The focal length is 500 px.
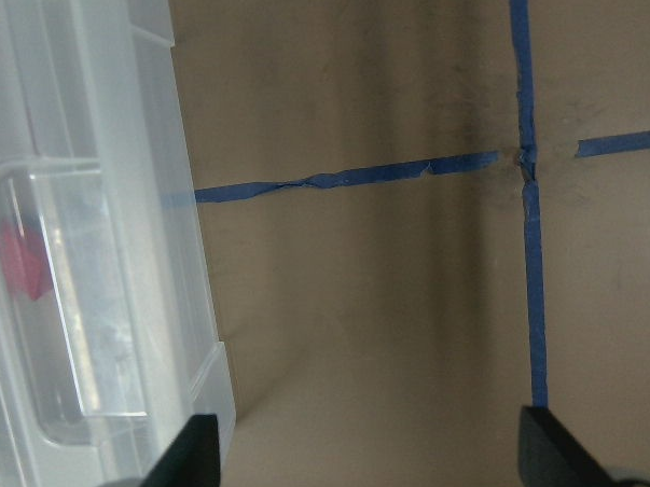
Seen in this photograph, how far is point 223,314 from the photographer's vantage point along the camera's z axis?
342mm

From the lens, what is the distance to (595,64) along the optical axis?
0.285 metres

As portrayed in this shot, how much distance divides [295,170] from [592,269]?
0.197 m

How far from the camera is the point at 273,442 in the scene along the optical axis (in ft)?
1.184

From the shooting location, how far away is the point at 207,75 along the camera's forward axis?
1.008 feet

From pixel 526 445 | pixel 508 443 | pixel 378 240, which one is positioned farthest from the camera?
pixel 508 443

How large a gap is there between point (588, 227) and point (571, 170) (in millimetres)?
38

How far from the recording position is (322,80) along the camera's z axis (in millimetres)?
302

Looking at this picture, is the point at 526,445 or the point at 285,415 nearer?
the point at 526,445

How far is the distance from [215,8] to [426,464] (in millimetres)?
334

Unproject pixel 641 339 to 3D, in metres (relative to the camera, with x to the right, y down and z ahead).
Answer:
(0.205, 0.062, 0.319)

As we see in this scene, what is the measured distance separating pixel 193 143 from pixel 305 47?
9.2cm

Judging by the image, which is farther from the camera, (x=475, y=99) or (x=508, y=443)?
(x=508, y=443)

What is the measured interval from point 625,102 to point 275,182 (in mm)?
215

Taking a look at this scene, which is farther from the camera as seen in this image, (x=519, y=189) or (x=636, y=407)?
(x=636, y=407)

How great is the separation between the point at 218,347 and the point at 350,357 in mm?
92

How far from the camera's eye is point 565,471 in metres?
0.116

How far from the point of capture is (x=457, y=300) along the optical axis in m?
0.324

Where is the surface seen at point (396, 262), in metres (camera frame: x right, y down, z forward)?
(0.046, 0.012, 0.323)

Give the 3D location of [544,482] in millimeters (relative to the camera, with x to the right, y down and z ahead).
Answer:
(56, 61, 128)

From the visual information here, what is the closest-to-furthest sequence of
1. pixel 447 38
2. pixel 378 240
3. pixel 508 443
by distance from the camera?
pixel 447 38 → pixel 378 240 → pixel 508 443

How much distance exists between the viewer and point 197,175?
0.321 m

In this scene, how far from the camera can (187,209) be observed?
12.78 inches
